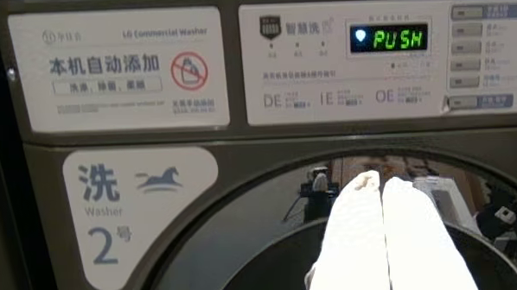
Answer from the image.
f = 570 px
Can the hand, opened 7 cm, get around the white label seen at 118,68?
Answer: no
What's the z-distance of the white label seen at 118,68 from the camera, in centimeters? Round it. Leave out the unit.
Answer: 51
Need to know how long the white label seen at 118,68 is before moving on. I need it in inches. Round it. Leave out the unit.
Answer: 7
